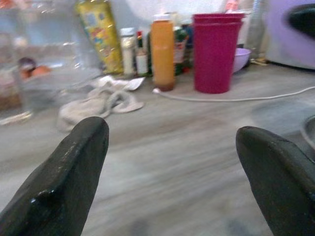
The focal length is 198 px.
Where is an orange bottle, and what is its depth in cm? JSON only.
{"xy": [162, 51], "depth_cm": 43.2}
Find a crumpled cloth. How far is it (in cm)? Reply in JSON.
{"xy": [98, 103], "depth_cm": 36.3}
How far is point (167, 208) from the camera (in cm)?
18.5
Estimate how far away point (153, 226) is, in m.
0.170
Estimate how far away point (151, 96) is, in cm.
44.7
